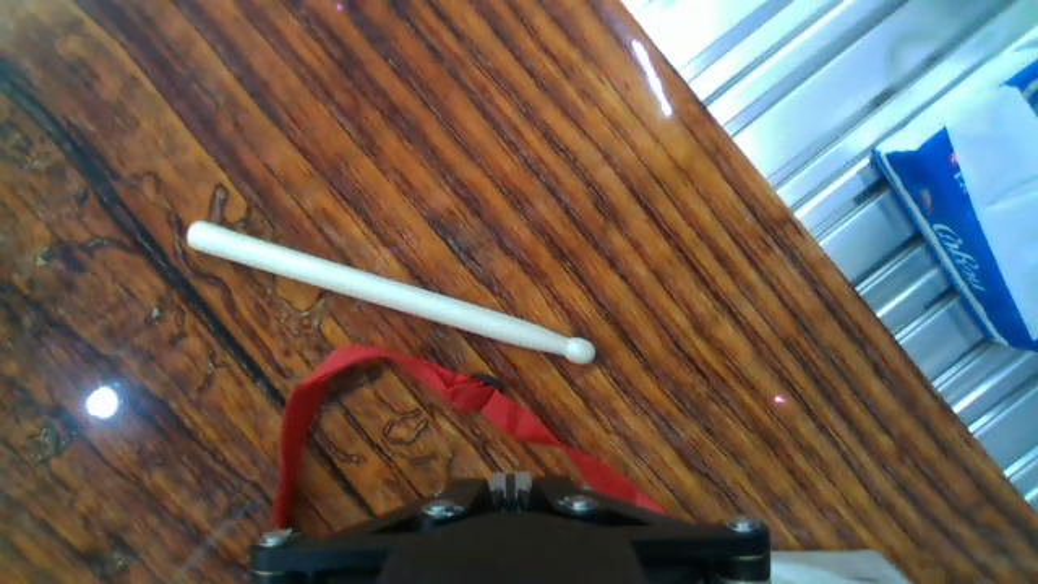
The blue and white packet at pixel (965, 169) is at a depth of 375 mm.
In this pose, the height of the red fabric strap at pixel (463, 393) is 22 mm.
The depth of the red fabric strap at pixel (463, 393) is 398 mm.
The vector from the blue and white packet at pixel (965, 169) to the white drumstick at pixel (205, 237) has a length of 392 mm.
